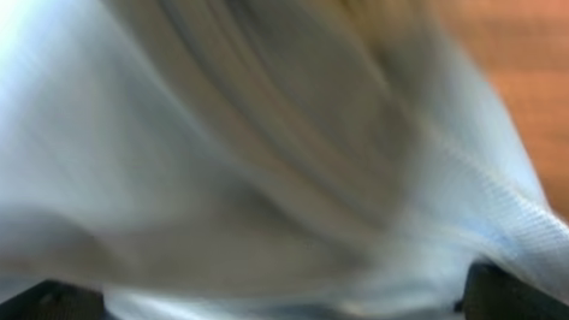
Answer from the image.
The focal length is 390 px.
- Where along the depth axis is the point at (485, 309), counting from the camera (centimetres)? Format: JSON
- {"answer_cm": 8.8}
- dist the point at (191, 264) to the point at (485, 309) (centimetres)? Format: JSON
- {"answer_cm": 7.1}
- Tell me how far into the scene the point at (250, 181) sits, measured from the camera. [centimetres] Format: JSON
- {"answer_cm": 9.6}
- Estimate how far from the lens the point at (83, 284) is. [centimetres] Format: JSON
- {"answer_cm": 9.1}
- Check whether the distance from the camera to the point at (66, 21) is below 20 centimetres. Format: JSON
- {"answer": true}
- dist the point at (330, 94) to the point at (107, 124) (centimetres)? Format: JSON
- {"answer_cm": 5.4}
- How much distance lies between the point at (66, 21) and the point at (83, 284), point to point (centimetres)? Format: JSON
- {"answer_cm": 6.1}
